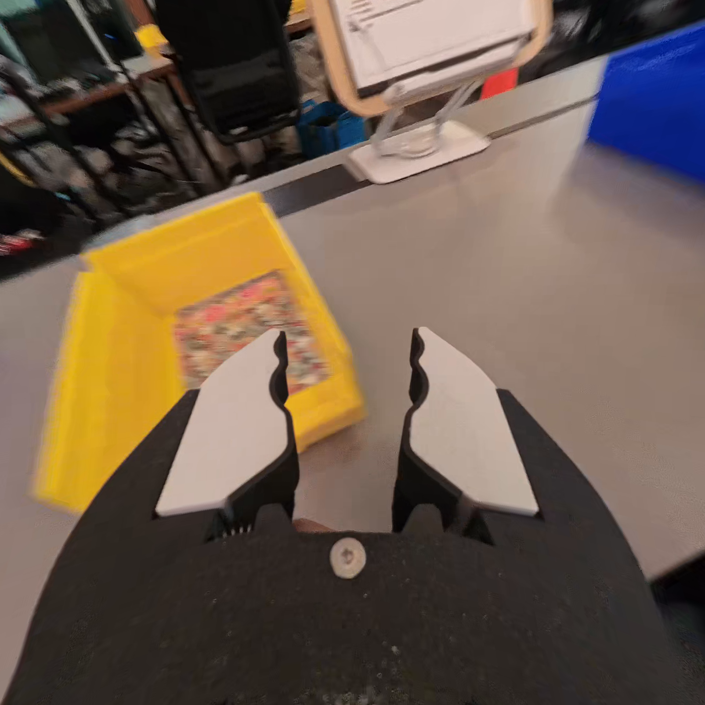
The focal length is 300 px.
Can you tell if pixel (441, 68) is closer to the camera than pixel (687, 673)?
Nope.
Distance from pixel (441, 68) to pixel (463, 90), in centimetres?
Approx. 11.9 cm.
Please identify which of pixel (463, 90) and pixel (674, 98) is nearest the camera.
Pixel (674, 98).
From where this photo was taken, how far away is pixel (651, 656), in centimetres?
Approx. 4.2 cm.
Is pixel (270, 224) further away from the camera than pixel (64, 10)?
Nope.
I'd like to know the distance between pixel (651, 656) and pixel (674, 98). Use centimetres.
Approx. 61.0 cm.
